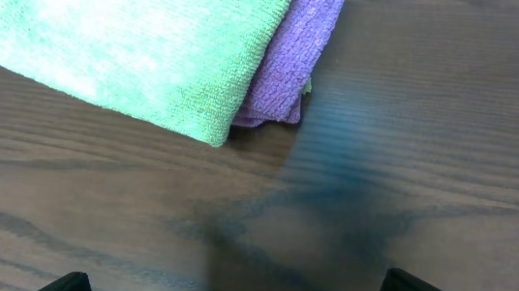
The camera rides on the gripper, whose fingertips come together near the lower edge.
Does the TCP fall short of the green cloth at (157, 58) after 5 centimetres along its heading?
Yes
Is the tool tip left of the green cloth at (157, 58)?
No
